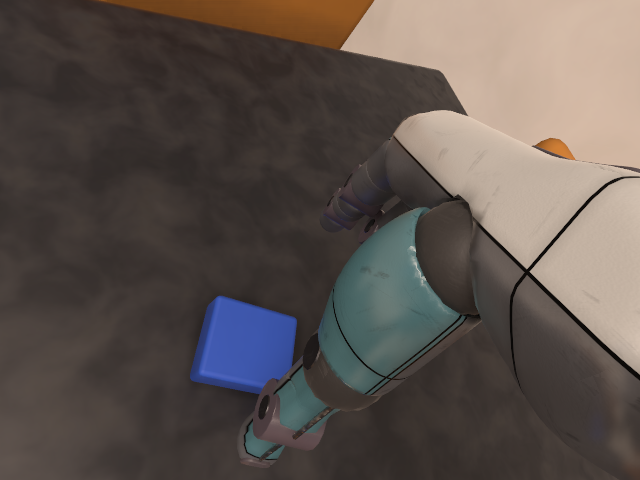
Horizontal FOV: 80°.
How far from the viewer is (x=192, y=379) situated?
27.3 centimetres

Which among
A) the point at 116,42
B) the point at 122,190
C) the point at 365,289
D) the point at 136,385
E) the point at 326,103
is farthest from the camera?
the point at 326,103

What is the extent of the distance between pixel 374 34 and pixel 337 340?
5.885ft

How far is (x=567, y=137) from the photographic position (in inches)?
45.89

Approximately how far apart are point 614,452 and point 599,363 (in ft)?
0.052

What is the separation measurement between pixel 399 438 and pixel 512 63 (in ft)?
4.258

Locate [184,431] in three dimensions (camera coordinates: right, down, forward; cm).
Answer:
(-9.3, 13.1, 26.3)

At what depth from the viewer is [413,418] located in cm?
36.8

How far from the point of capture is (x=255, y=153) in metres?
0.408

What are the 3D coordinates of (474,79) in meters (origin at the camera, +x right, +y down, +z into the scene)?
(0.543, -0.565, 1.351)

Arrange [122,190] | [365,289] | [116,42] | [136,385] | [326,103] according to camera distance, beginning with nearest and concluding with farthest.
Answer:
[365,289] < [136,385] < [122,190] < [116,42] < [326,103]

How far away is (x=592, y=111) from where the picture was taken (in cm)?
110.8

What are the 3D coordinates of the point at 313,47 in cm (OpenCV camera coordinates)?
(-0.9, -28.0, 55.9)

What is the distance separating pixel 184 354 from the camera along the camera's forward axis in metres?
0.284

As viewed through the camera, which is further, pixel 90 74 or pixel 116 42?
pixel 116 42

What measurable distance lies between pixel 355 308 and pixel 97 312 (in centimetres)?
23.0

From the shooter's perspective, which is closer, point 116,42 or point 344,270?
point 344,270

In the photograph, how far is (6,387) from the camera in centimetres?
22.4

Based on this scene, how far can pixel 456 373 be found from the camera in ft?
1.393

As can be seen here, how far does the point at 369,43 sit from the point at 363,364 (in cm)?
180.8

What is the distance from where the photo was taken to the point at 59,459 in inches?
8.78

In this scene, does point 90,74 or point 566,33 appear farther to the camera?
point 566,33

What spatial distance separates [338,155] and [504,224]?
1.352 ft
